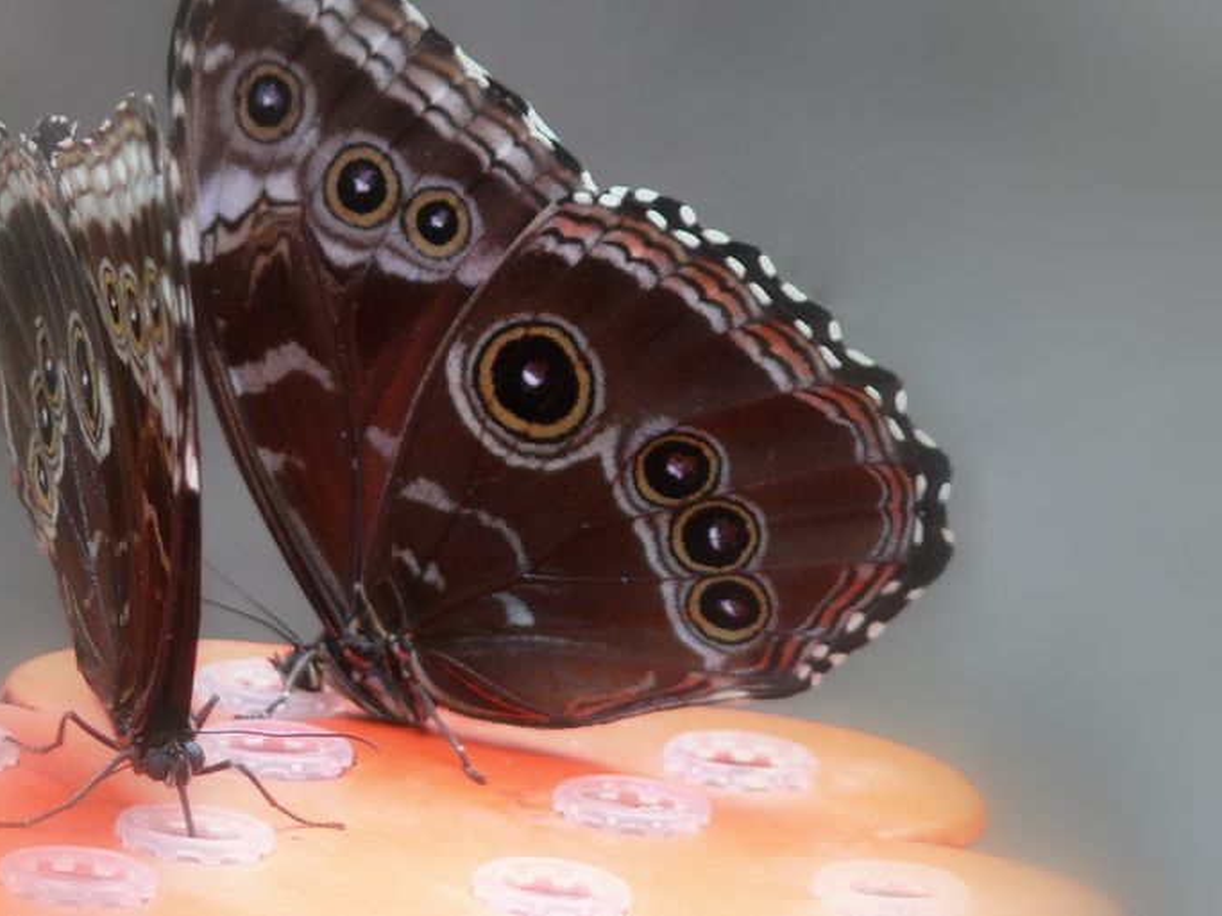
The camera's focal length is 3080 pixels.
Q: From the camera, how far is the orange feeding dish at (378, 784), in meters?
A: Estimated at 0.36 meters.
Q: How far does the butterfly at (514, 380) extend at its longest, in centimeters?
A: close to 11 centimeters
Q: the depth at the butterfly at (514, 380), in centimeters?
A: That's 37 centimeters.
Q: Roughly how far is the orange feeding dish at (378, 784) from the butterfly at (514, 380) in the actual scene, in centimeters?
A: About 5 centimeters, straight-line.
